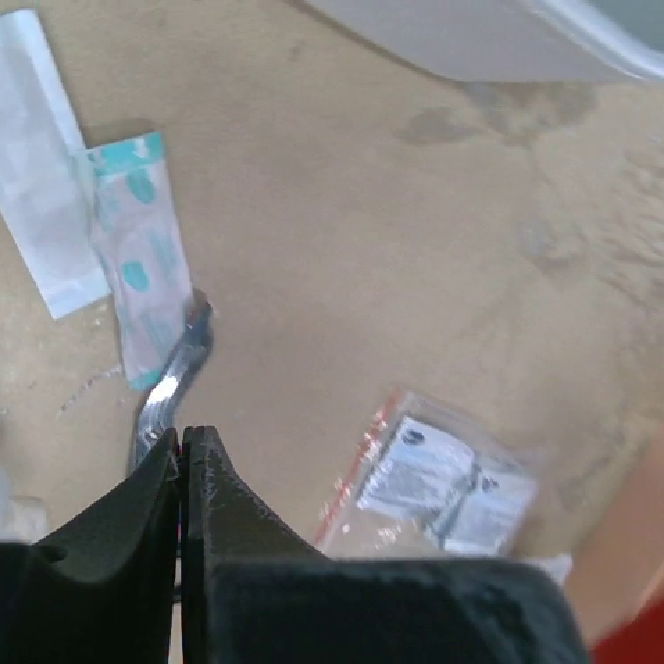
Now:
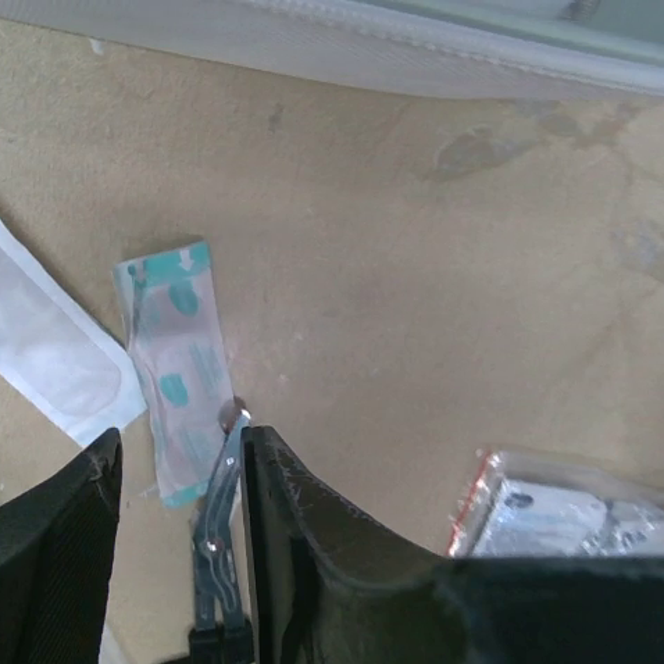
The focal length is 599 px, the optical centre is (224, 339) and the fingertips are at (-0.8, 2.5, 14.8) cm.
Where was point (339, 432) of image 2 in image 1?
[286, 348]
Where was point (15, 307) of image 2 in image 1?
[37, 151]
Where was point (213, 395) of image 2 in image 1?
[172, 281]
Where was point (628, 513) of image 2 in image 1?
[488, 464]
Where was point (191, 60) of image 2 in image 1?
out of view
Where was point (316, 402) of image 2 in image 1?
[271, 313]
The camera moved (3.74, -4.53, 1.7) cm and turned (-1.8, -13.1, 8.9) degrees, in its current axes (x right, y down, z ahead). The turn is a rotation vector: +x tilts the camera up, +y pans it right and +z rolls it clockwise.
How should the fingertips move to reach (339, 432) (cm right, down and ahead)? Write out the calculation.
Same point in image 1: (286, 348)
Lens distortion: small
Without the rotation = (286, 348) rotated by (1.8, 13.1, -8.9) degrees = (429, 308)
Parallax in y = 308 - 432 = -124 px
Pixels from centre = 308 - 339 = -31 px
Depth = (focal length * move down - pixels from centre * move ahead) / parallax = (599 * (-4.53) - (-31) * 1.7) / (-124) = (-2713.47 - (-52.7)) / (-124) = -2660.77 / (-124) = 21.5 cm
Right of the camera = (x - centre x) * depth / focal length = (339 - 224) * 21.5 / 599 = 4.1 cm
Down from the camera = (y - centre y) * depth / focal length = (432 - 339) * 21.5 / 599 = 3.3 cm
Offset = (right, down, depth) - fingertips = (4.1, 3.3, 21.5) - (-0.8, 2.5, 14.8) = (4.9, 0.8, 6.7) cm
Between the fingers? no
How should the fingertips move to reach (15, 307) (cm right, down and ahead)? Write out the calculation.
Same point in image 1: (37, 151)
Lens distortion: small
Without the rotation = (37, 151) rotated by (1.8, 13.1, -8.9) degrees = (151, 159)
Parallax in y = 159 - 307 = -148 px
Pixels from centre = 159 - 339 = -180 px
Depth = (focal length * move down - pixels from centre * move ahead) / parallax = (599 * (-4.53) - (-180) * 1.7) / (-148) = (-2713.47 - (-306)) / (-148) = -2407.47 / (-148) = 16.3 cm
Right of the camera = (x - centre x) * depth / focal length = (15 - 224) * 16.3 / 599 = -5.7 cm
Down from the camera = (y - centre y) * depth / focal length = (307 - 339) * 16.3 / 599 = -0.9 cm
Offset = (right, down, depth) - fingertips = (-5.7, -0.9, 16.3) - (-0.8, 2.5, 14.8) = (-4.9, -3.4, 1.5) cm
Between the fingers? no
